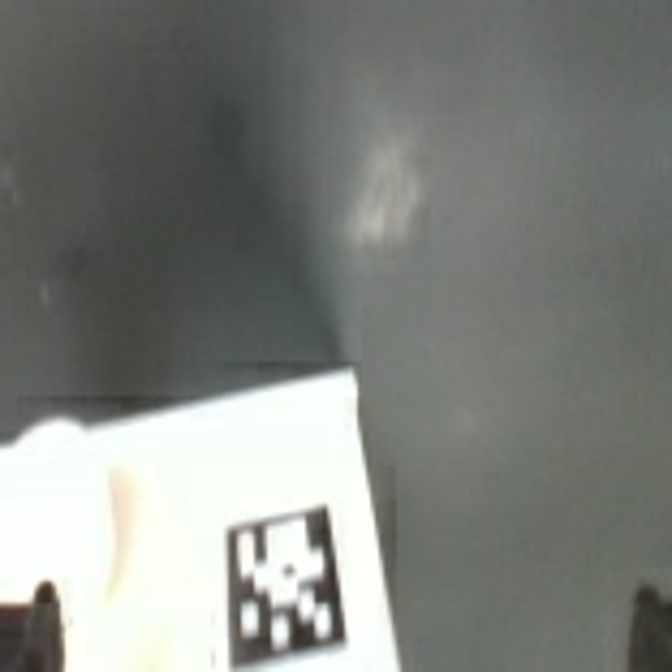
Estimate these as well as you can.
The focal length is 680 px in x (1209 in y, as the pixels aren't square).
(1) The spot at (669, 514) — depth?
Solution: The depth is 0.180 meters.
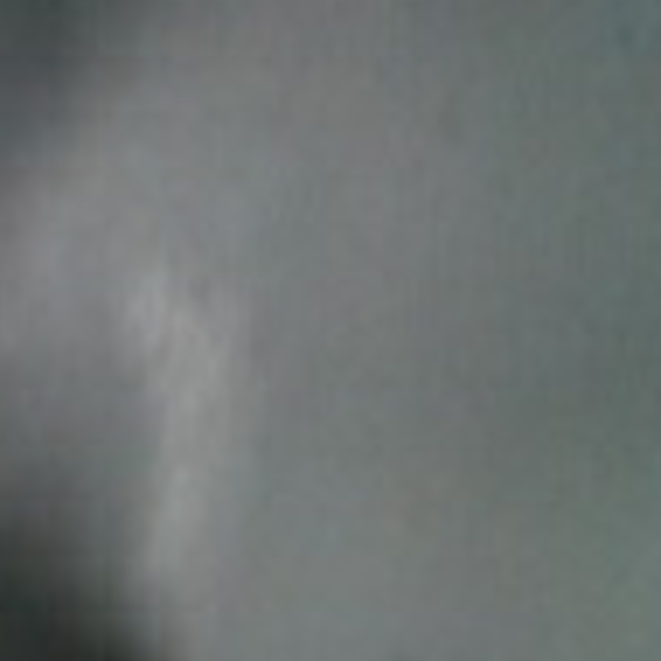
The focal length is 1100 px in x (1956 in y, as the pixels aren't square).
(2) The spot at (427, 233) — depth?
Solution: The depth is 0.131 meters.
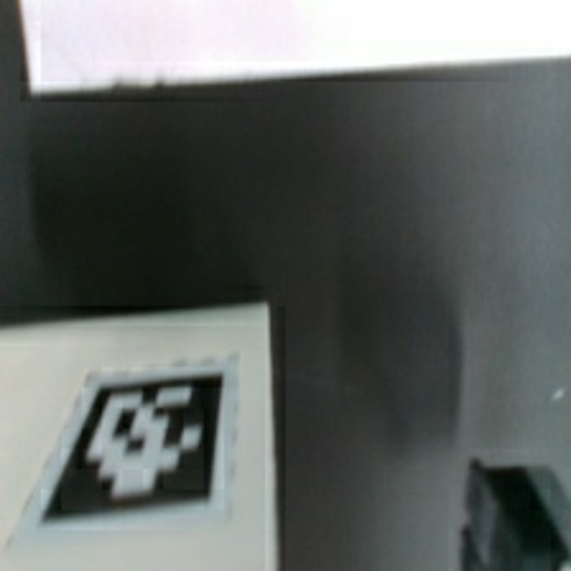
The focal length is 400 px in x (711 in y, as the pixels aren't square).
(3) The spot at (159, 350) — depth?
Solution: The depth is 0.079 meters.
